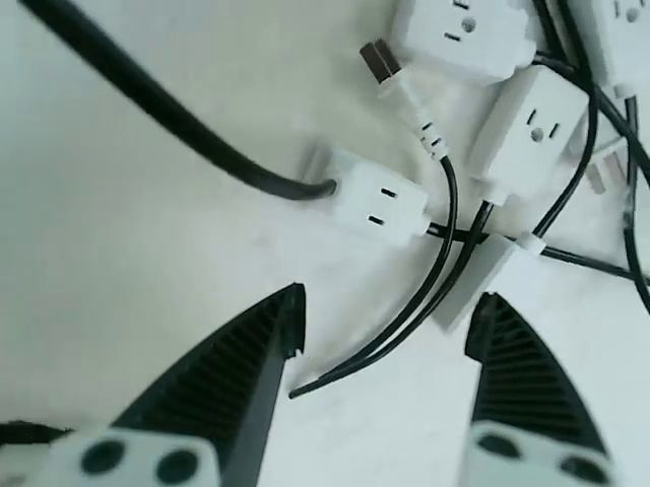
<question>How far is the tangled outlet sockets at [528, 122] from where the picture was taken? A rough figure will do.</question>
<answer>Its depth is about 19 centimeters.</answer>
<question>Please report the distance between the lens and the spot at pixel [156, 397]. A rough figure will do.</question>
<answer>9 centimeters or so.</answer>
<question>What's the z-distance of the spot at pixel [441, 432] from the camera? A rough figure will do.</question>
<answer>It's 23 centimeters away.</answer>
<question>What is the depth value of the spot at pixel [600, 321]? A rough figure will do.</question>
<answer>About 23 centimeters.</answer>
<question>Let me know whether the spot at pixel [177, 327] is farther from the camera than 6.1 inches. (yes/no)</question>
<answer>yes</answer>
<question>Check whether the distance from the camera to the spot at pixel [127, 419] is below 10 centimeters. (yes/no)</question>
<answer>yes</answer>
